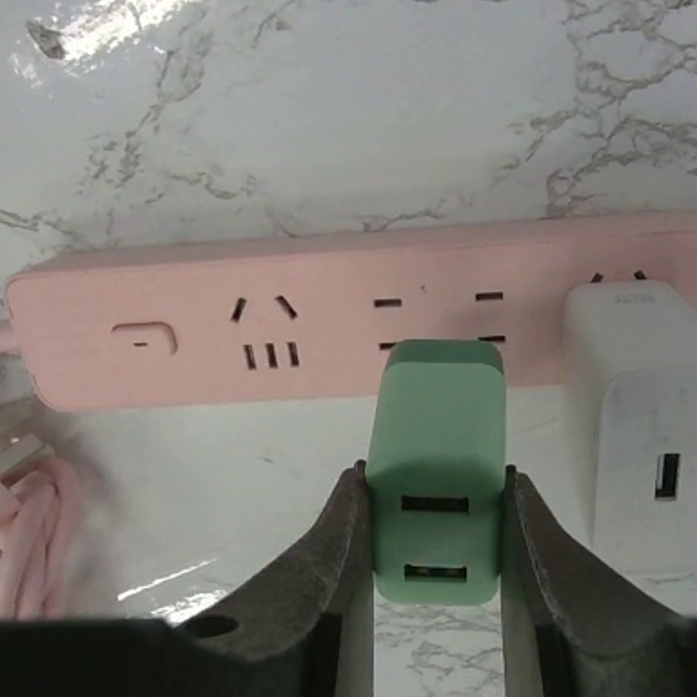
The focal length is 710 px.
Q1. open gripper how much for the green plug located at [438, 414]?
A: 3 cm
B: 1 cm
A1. A

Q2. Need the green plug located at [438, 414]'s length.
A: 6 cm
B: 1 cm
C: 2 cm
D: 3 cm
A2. A

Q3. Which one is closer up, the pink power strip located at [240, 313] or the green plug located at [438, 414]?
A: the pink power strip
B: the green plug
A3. B

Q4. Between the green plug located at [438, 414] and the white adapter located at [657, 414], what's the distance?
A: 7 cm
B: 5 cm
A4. B

